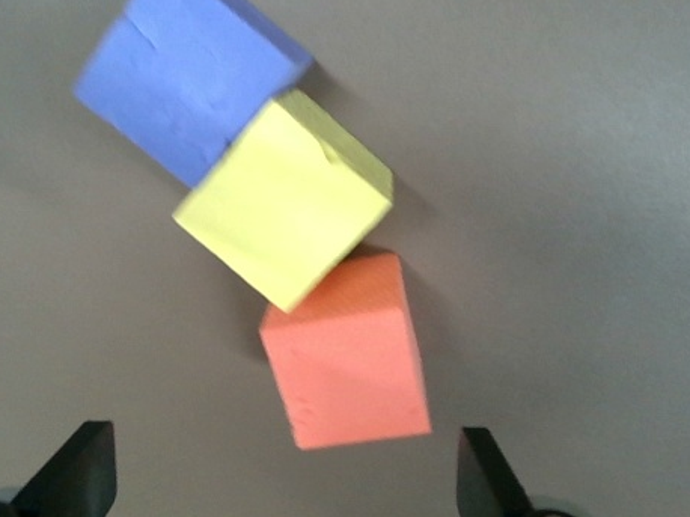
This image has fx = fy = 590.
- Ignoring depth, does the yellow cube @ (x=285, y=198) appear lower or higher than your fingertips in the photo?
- The yellow cube @ (x=285, y=198) is higher in the photo.
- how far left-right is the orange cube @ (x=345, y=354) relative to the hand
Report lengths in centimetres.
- 2 centimetres to the right, approximately.
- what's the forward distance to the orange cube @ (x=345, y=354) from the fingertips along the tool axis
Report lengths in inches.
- The orange cube @ (x=345, y=354) is 3 inches ahead.
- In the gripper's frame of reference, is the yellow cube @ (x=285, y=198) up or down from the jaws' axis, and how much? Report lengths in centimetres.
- It's 7 centimetres up in the gripper's frame.
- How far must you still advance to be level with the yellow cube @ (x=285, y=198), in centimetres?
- The yellow cube @ (x=285, y=198) is 6 centimetres ahead.
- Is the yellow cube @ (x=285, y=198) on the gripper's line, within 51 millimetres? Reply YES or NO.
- NO
